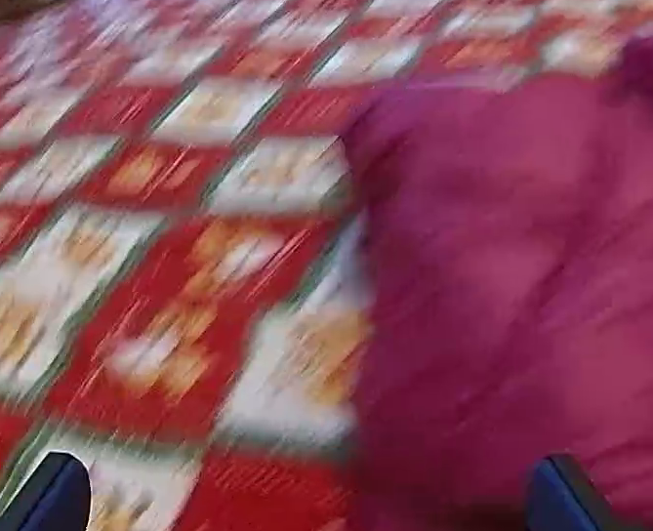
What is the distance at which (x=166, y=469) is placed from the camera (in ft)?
0.68

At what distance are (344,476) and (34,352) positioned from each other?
0.539 feet

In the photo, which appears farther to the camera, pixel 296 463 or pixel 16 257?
pixel 16 257

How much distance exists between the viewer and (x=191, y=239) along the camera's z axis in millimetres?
318

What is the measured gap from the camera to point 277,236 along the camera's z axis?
12.11 inches

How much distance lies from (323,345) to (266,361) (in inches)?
0.94

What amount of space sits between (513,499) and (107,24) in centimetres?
84.0

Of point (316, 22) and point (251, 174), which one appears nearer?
point (251, 174)

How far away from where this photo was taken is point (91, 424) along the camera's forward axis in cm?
22.7

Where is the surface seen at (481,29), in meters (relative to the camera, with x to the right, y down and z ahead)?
(0.140, -0.212, 0.500)

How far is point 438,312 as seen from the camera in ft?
0.58

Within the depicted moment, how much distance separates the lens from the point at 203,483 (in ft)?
0.65

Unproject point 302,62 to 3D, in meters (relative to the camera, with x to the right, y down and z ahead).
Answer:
(-0.020, -0.176, 0.503)

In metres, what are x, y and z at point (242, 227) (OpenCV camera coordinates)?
(-0.045, -0.020, 0.321)

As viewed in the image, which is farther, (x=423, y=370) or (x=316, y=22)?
(x=316, y=22)

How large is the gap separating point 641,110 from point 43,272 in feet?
1.10

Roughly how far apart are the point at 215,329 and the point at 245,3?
0.58m

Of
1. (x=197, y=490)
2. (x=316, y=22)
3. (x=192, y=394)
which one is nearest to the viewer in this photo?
(x=197, y=490)

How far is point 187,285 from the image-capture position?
0.945ft

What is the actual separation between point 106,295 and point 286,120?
7.58 inches

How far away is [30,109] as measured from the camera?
1.745ft

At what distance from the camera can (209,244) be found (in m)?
0.31

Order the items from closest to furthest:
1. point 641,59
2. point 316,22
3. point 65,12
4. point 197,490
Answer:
point 197,490
point 641,59
point 316,22
point 65,12
